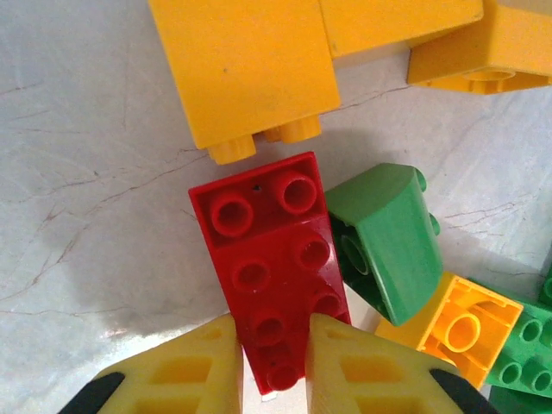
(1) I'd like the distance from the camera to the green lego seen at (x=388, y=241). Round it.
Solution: 3 in.
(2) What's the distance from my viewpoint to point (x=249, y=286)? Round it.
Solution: 3 in.
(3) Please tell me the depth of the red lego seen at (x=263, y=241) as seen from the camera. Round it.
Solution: 3 in.
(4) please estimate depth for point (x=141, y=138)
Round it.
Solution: 4 in.
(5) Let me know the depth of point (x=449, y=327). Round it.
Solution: 4 in.
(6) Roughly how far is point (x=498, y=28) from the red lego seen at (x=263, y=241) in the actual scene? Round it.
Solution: 3 in.
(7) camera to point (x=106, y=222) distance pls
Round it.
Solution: 4 in.
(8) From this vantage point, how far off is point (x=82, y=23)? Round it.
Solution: 3 in.
